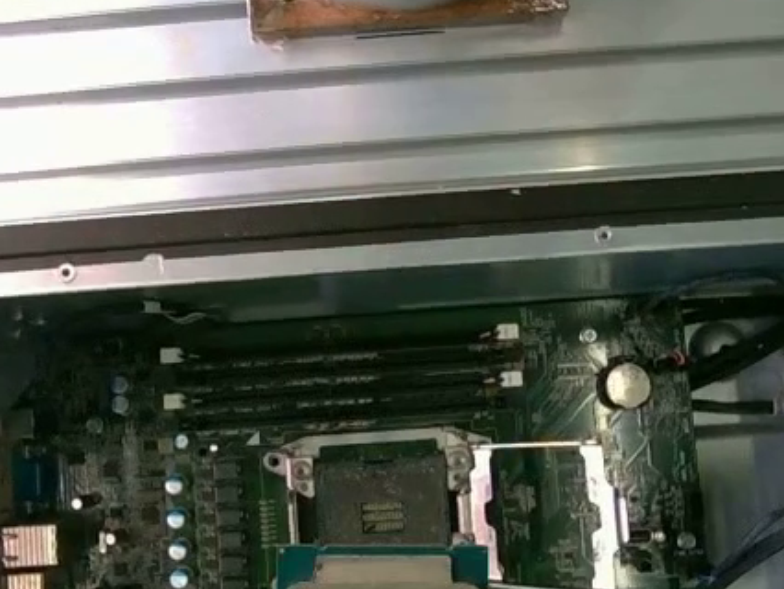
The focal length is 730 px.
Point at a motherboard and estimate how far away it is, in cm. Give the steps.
Pixel: (192, 446)
Opposite edges: (2, 531), (700, 514)
Size in pixels = sqrt((700 - 2)^2 + (531 - 514)^2) = 698 px
Real size ≈ 29.9 cm
Depth = focal length * real size / size in pixels = 730 * 29.9 / 698 = 31.3 cm
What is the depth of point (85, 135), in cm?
36.5
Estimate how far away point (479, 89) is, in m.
0.36
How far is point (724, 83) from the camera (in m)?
0.36
